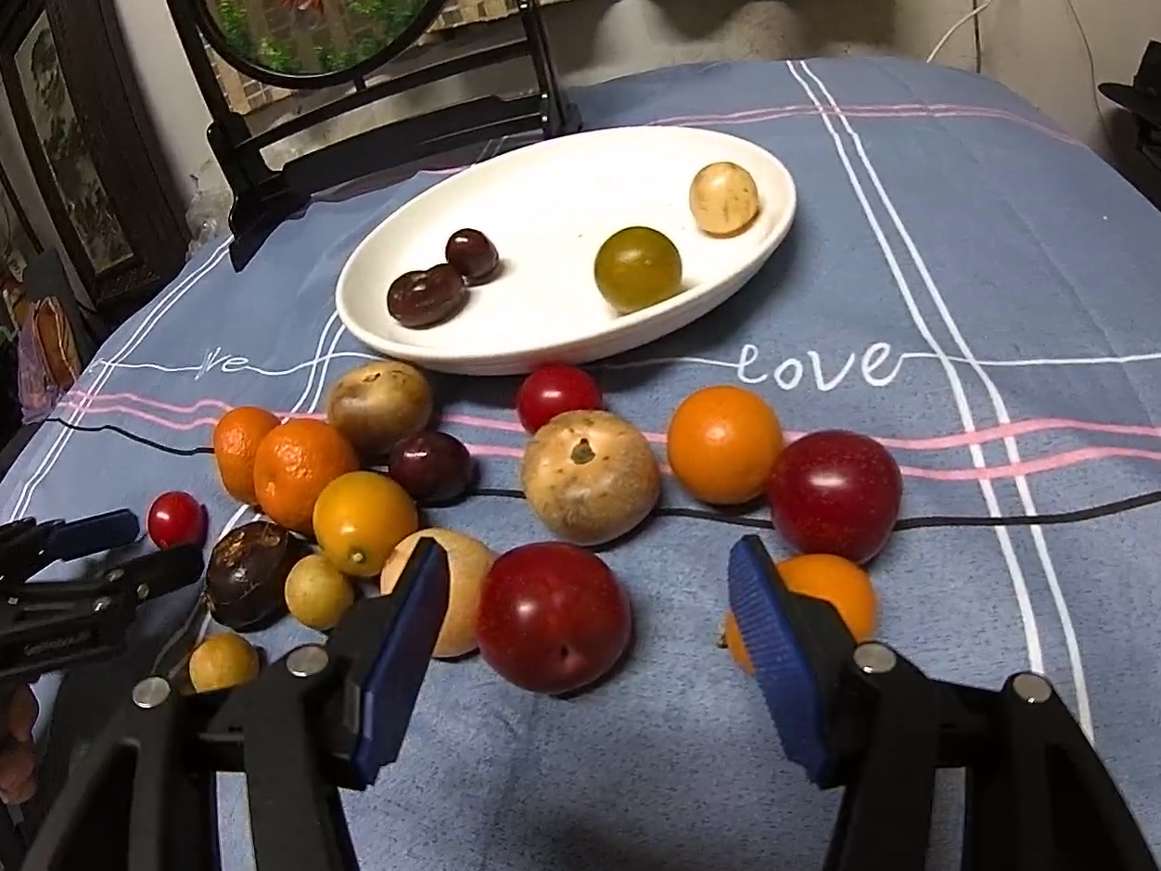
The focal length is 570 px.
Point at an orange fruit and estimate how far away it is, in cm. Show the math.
Location: (726, 440)
Edges: (698, 499), (745, 390)
Size in the image = sqrt((745 - 698)**2 + (499 - 390)**2) = 119 px
Actual size ~ 3.6 cm
Distance = focal length * actual size / size in the image = 570 * 3.6 / 119 = 17.2 cm
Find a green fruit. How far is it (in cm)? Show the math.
Location: (638, 264)
Edges: (595, 281), (679, 253)
Size in the image = sqrt((679 - 595)**2 + (281 - 253)**2) = 89 px
Actual size ~ 3.7 cm
Distance = focal length * actual size / size in the image = 570 * 3.7 / 89 = 23.7 cm
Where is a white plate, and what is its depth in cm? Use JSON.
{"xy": [545, 201], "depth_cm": 36.7}
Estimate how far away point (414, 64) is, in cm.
99.2
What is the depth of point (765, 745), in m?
0.122
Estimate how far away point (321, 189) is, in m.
0.507
